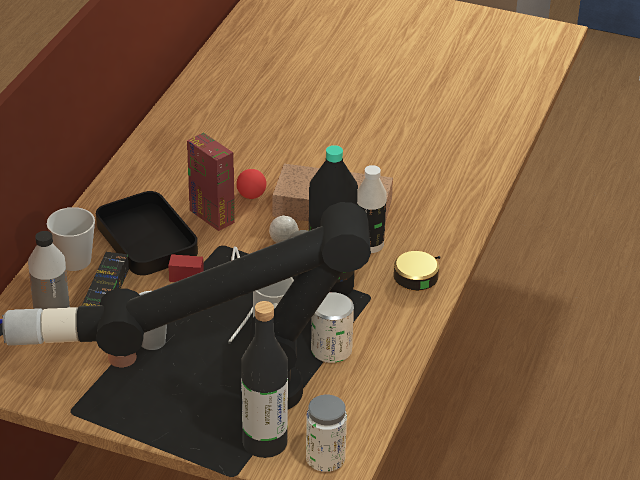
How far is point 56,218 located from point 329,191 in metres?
0.555

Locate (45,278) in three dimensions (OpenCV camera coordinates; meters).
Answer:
(-0.491, 0.069, 3.004)

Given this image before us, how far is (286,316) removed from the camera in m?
2.800

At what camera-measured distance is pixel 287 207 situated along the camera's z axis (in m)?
3.317

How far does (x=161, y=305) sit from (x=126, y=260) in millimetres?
420

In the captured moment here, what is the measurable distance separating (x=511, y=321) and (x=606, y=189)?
0.637 meters

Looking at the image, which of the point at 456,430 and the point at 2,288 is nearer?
the point at 2,288

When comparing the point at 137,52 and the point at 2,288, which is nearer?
the point at 2,288

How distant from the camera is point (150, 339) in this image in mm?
3005

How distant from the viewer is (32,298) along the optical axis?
3060 mm

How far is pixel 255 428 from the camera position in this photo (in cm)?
278.0

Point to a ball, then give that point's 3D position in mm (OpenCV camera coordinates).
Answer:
(282, 228), at (-72, -22, 3232)

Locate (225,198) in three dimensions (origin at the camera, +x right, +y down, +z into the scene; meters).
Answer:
(-0.184, -0.081, 3.265)

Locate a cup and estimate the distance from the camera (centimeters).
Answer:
(73, 235), 313.0 centimeters

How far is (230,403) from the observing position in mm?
2920

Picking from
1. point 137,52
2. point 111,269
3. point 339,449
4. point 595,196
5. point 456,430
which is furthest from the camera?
point 595,196

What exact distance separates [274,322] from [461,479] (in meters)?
1.086

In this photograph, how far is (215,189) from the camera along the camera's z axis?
3.240 meters

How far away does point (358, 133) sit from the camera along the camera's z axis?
3.572m
